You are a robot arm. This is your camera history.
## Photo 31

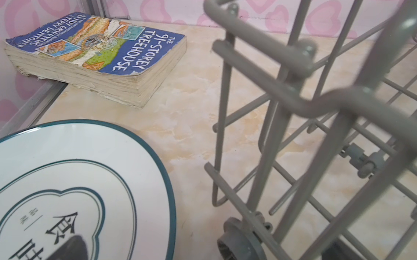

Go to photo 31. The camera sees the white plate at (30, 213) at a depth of 8.0 inches.
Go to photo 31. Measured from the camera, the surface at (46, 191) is 8.5 inches away.
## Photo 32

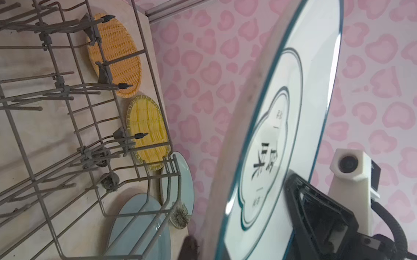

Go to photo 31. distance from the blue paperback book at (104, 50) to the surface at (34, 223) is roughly 7.8 inches
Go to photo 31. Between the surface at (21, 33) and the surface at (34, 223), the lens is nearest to the surface at (34, 223).
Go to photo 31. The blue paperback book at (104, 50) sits 12.1 inches from the camera.
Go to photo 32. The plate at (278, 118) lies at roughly 5.5 inches from the camera.
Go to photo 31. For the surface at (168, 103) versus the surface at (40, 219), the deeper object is the surface at (168, 103).
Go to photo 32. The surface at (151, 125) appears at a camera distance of 25.2 inches.
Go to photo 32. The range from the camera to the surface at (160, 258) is 23.2 inches.
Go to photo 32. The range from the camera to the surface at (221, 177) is 2.8 inches.
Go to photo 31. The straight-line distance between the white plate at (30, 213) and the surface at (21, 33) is 9.7 inches.
